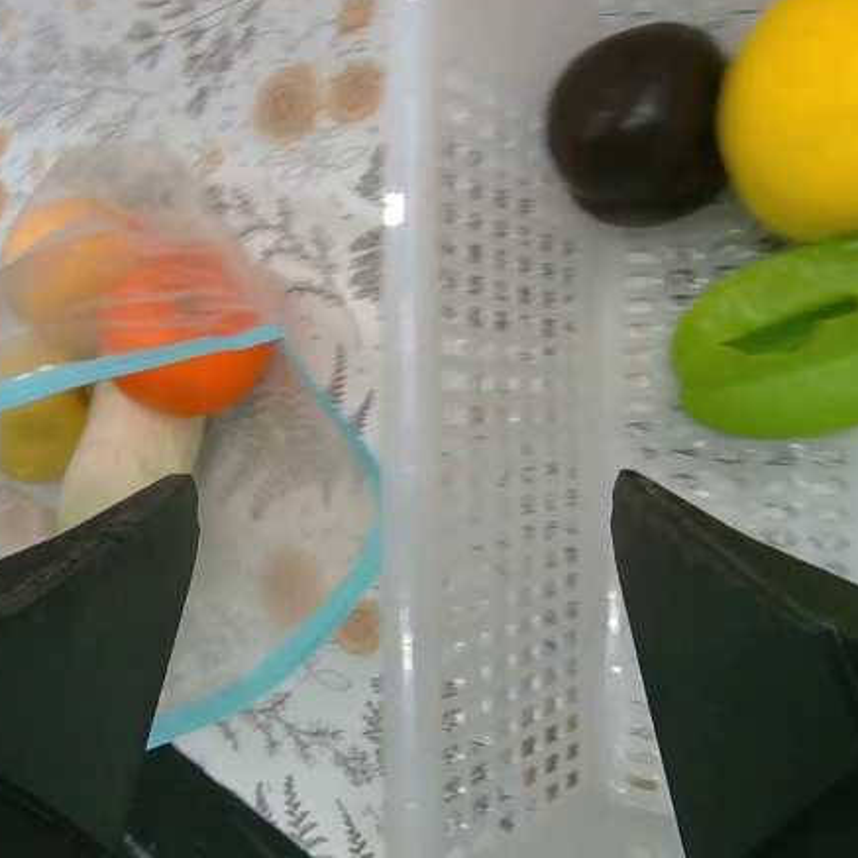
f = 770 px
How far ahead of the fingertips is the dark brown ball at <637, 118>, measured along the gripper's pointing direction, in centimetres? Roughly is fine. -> 14 centimetres
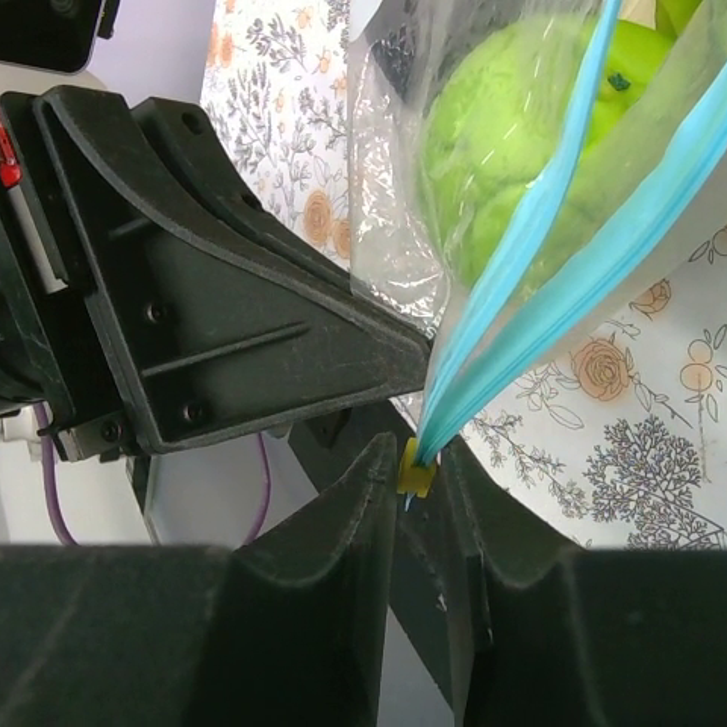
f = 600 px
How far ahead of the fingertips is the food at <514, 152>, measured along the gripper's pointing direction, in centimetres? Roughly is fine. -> 4 centimetres
